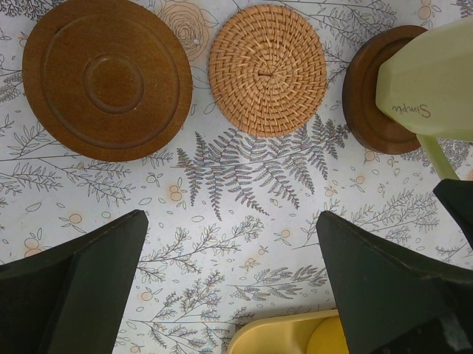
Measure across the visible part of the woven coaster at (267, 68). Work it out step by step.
Real span: about 9.6 cm
Opposite edges: (208, 70), (326, 70)
Span in pixels = 326 - 208 = 118 px
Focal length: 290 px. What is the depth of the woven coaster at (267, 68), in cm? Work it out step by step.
Depth = focal length * real span / span in pixels = 290 * 9.6 / 118 = 23.6 cm
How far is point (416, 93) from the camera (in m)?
0.19
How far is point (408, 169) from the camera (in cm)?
28.3
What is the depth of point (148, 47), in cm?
19.8
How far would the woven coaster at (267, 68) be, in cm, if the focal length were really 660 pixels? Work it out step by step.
Depth = focal length * real span / span in pixels = 660 * 9.6 / 118 = 53.7 cm
